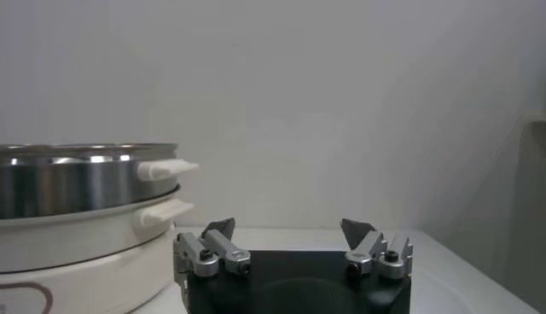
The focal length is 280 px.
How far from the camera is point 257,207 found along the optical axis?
703 millimetres

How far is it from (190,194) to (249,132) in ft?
0.712

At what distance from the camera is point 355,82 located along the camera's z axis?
2.156 ft

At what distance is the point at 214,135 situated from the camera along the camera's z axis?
0.698 m

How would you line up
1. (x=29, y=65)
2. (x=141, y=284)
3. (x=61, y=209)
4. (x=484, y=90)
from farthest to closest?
(x=29, y=65) → (x=484, y=90) → (x=141, y=284) → (x=61, y=209)

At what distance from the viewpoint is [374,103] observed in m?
0.660

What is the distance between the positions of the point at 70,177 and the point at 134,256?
0.410 ft

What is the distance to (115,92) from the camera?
0.708 metres

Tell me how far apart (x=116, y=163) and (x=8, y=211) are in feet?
0.346

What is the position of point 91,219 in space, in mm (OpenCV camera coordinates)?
(-211, 70, 316)

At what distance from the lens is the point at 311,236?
25.60 inches

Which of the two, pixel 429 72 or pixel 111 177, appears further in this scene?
pixel 429 72

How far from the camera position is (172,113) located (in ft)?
2.304

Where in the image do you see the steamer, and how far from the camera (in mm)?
(78, 180), 304 mm

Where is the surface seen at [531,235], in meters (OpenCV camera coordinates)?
(0.621, 0.186, 0.674)

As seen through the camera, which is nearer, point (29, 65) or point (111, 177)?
point (111, 177)

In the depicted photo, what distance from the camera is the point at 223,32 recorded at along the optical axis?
673 mm

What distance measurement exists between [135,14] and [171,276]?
0.628 meters
